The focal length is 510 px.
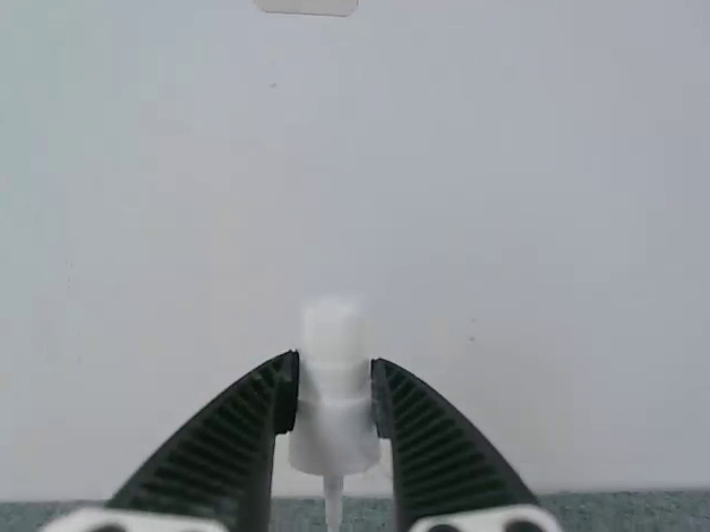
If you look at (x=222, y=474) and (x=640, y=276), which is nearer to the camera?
(x=222, y=474)

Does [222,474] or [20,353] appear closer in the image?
[222,474]

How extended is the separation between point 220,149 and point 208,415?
237mm

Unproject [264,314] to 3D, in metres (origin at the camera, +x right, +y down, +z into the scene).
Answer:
(-0.061, 0.032, 0.346)

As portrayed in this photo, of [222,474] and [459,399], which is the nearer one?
[222,474]

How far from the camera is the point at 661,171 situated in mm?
297

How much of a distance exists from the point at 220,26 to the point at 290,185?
9.5cm

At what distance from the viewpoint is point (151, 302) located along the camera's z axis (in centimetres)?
34.8

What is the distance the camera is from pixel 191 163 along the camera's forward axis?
313mm

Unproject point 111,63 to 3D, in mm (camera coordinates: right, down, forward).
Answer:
(-140, -116, 298)

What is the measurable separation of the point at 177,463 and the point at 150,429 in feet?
1.102

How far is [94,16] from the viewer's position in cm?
29.1

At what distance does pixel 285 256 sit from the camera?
12.94 inches

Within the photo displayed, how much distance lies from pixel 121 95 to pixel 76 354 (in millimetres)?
185

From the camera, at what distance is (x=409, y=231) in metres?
0.317

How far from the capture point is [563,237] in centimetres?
31.2

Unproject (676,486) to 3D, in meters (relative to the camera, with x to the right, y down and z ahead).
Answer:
(0.240, 0.165, 0.376)

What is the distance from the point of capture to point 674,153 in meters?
0.293

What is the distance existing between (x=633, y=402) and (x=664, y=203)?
0.142m

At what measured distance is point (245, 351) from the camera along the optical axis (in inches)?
14.08

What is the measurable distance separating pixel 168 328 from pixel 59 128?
0.142 meters
